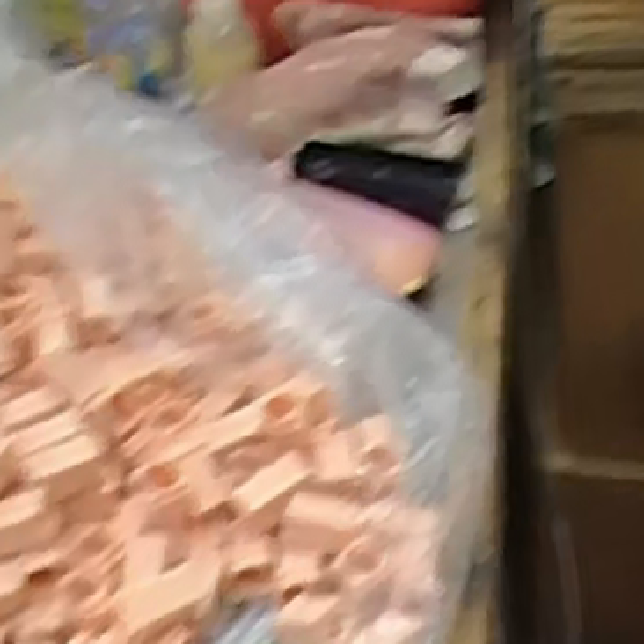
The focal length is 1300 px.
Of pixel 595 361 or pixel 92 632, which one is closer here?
pixel 92 632

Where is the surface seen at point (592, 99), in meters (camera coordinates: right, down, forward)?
(0.182, -0.150, 0.863)

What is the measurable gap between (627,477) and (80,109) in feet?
1.866

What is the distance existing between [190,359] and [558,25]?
36.8 centimetres

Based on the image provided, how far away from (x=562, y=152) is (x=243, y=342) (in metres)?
0.325

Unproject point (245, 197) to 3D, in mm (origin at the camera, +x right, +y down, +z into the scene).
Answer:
(-42, -69, 719)

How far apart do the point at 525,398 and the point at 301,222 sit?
1.330 ft

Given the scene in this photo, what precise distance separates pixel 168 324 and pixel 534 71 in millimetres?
323

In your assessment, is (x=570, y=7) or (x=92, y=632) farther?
(x=570, y=7)

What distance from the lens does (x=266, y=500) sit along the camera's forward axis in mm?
600

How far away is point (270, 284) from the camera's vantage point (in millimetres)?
683

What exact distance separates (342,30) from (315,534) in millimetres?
427

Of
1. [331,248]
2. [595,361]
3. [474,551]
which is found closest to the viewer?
[474,551]

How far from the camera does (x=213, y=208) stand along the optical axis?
0.704m

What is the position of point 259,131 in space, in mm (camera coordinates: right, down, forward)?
(-41, -125, 845)

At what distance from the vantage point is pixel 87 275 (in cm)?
69.3

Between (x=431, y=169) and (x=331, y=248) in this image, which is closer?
(x=331, y=248)

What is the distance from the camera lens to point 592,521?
1075 mm

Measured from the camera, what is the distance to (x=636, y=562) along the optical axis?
1.079m

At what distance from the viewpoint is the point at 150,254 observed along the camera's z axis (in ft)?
2.474

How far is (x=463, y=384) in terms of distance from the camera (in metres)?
0.650

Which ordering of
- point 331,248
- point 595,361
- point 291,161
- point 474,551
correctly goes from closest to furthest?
1. point 474,551
2. point 331,248
3. point 291,161
4. point 595,361

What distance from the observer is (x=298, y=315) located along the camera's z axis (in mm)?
658
